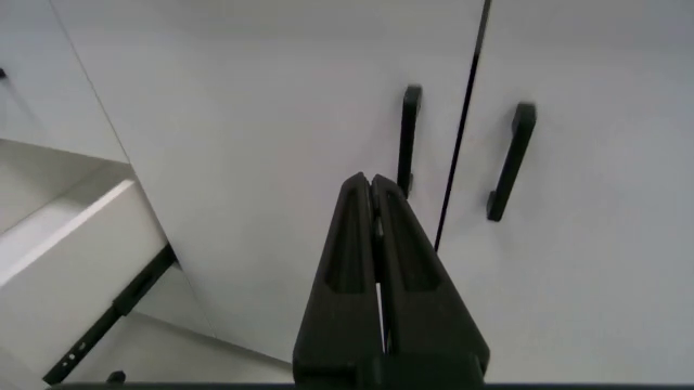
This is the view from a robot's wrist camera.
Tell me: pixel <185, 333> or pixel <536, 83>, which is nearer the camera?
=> Pixel <536, 83>.
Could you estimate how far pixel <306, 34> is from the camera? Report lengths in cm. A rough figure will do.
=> 28 centimeters.
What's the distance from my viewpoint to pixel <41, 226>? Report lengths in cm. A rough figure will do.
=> 63 centimeters.
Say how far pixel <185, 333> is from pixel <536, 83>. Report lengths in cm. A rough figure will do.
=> 85 centimeters.
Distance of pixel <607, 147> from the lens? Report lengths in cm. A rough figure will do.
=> 27 centimeters.
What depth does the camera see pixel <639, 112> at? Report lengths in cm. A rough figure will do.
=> 25 centimeters.
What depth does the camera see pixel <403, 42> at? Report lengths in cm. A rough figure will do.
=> 27 centimeters.
